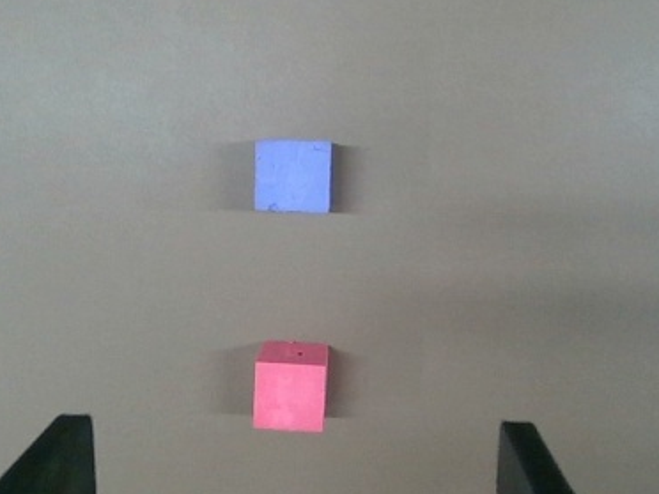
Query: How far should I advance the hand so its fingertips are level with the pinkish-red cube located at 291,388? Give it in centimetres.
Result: 41 cm
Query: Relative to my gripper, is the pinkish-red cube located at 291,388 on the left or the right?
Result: left
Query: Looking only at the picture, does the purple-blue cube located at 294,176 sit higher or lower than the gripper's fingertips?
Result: higher
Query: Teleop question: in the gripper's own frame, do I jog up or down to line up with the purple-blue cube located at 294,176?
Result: up
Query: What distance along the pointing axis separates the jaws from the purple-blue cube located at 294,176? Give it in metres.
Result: 0.41 m
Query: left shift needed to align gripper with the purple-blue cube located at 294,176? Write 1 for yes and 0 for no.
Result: 1
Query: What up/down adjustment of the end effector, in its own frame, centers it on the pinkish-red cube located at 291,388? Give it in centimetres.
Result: 13 cm down
